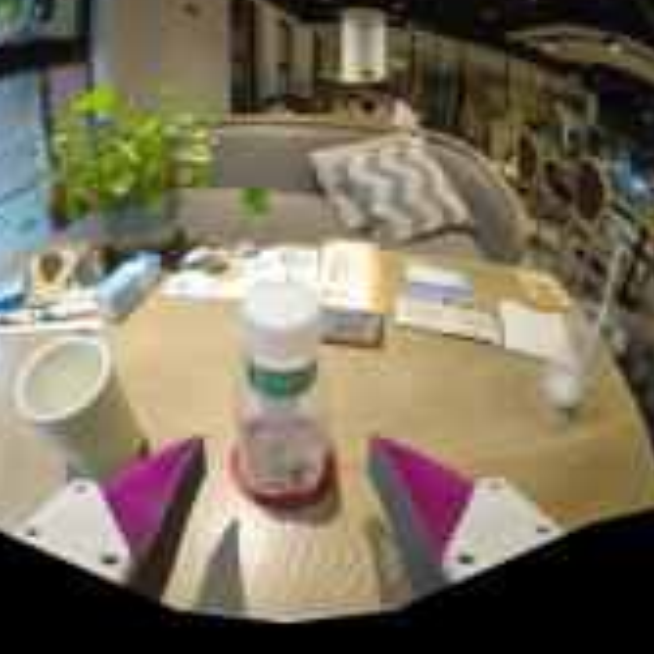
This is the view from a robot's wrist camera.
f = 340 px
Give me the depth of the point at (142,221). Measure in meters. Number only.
0.427

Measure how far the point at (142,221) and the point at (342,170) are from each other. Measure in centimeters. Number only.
88.9

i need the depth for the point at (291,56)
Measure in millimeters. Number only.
4324

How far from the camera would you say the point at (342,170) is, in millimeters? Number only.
1144

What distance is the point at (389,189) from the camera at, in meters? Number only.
1.088

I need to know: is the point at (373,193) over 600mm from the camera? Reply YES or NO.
YES.

